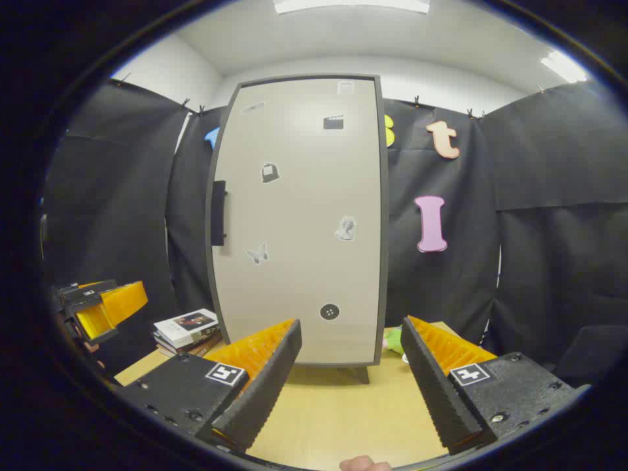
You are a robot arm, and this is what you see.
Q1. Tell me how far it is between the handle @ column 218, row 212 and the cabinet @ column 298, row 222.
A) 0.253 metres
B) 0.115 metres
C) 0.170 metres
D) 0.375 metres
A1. C

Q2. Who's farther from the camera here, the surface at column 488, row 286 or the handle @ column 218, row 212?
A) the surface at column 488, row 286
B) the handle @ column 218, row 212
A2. A

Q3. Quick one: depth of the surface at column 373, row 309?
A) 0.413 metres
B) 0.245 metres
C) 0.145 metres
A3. A

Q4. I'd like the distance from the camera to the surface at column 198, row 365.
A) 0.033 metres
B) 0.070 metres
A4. B

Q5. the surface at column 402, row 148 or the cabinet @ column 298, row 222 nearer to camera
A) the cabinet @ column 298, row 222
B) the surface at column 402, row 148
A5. A

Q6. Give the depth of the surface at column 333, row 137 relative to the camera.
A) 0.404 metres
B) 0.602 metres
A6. A

